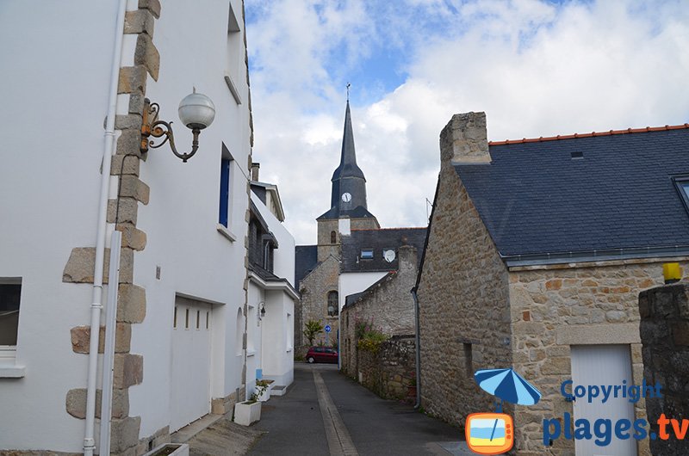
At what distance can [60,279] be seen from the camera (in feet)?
15.9

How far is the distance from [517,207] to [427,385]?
5.36 m

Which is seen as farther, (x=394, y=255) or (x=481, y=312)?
(x=394, y=255)

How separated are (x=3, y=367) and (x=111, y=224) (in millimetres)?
1480

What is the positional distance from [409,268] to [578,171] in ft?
57.5

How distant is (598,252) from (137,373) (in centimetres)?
626

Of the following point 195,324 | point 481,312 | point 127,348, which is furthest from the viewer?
point 481,312

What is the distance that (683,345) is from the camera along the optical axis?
143 inches

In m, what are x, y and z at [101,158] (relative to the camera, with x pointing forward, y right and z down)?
(5.05, -2.21, -0.63)

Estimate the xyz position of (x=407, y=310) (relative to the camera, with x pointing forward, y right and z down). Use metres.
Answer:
(27.14, 3.09, 4.02)

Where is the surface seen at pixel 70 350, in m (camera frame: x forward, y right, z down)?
(4.73, -2.33, 1.04)

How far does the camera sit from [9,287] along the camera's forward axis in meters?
5.05

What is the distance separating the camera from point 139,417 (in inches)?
201

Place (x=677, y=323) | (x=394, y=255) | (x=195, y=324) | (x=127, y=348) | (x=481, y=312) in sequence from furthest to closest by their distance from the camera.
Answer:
1. (x=394, y=255)
2. (x=481, y=312)
3. (x=195, y=324)
4. (x=127, y=348)
5. (x=677, y=323)

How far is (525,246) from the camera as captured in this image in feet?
26.8

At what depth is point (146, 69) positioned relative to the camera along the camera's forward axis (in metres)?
5.32

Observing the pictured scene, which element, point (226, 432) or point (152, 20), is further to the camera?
point (226, 432)

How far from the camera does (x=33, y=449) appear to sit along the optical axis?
4.63 meters

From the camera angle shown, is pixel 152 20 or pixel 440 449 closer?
pixel 152 20

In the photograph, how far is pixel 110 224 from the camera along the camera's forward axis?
493 cm

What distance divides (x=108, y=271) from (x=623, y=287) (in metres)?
6.71

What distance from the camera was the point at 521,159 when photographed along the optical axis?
10.9 meters

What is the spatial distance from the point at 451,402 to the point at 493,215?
4.00 metres
